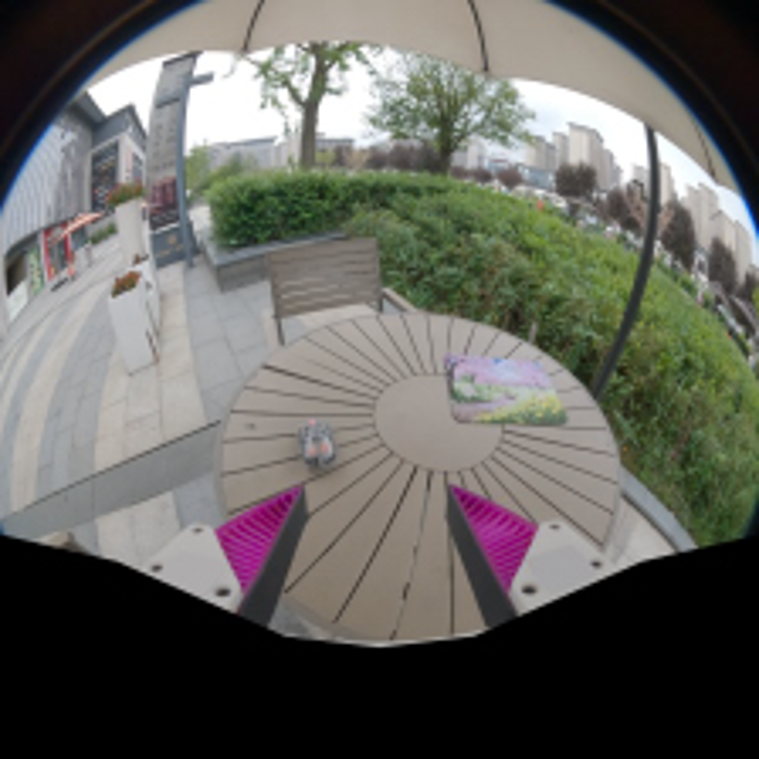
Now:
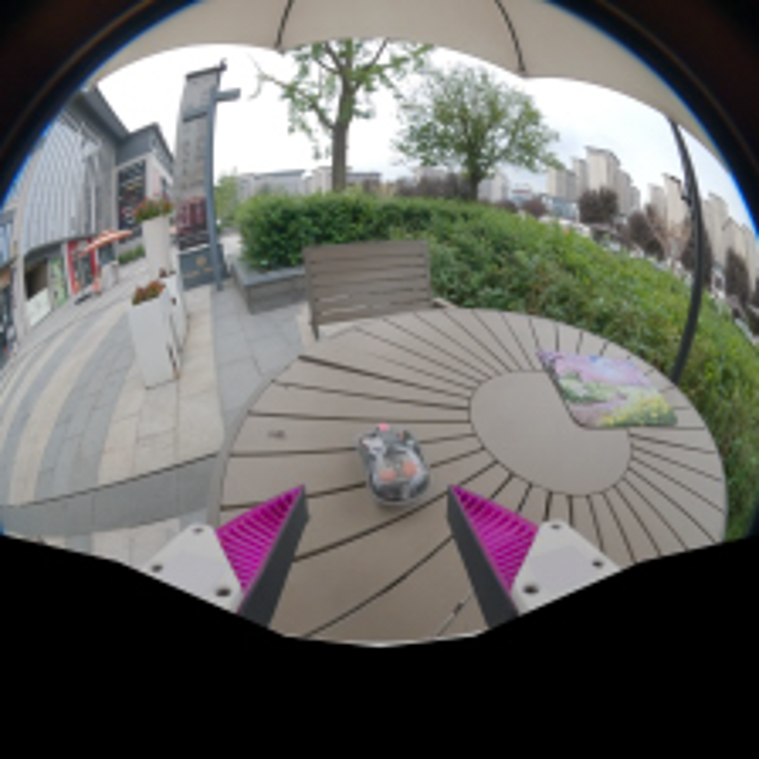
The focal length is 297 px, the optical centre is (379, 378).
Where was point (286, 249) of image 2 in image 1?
[254, 228]
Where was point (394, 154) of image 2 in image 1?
[365, 126]
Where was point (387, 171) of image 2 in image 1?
[357, 144]
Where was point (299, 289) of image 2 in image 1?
[267, 268]
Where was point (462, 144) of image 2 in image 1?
[435, 118]
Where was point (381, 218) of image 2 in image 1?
[347, 194]
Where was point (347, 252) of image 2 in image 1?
[304, 252]
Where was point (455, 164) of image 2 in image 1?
[428, 137]
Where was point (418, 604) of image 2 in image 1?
[325, 524]
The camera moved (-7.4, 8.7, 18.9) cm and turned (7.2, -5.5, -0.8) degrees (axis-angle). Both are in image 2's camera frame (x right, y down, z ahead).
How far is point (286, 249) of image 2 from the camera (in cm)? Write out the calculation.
Match in image 1: (254, 228)
Lens distortion: too large to triangulate
Depth ~ 307.5 cm
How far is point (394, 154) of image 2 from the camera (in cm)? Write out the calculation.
Match in image 1: (365, 126)
Lens distortion: too large to triangulate
Depth ~ 456.0 cm
